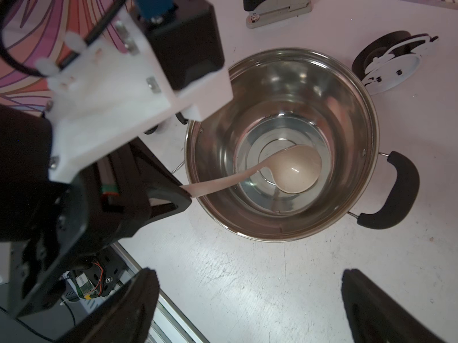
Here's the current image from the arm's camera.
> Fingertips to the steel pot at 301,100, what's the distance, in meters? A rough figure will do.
0.31
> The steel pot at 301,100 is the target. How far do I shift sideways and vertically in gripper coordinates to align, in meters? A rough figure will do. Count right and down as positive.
0.08, -0.04
